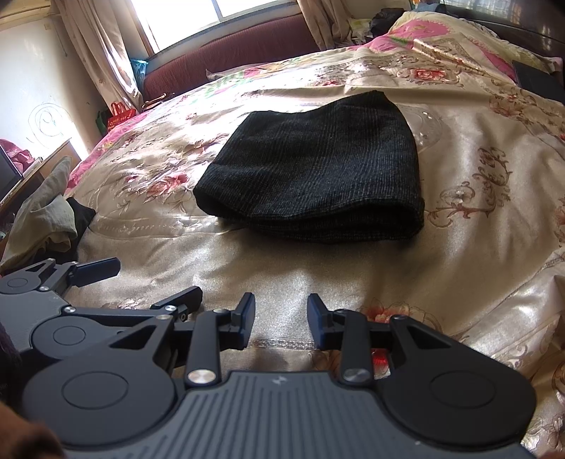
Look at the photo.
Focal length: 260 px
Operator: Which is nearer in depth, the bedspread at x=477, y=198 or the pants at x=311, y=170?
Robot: the bedspread
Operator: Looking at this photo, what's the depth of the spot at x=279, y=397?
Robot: 2.0 inches.
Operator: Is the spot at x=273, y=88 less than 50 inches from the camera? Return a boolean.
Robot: True
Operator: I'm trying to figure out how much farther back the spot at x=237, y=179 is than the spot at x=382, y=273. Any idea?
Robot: Around 2.3 inches, I think.
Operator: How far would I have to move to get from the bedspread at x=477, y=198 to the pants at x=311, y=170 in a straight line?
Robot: That's roughly 6.8 inches.
